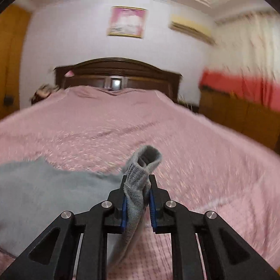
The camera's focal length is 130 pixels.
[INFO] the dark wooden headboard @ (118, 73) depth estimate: 189 centimeters
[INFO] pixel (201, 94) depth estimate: 206 centimeters
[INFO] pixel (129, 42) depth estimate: 173 centimeters
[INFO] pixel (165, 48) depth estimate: 183 centimeters
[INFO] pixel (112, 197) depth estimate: 9 centimeters
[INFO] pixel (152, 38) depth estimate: 174 centimeters
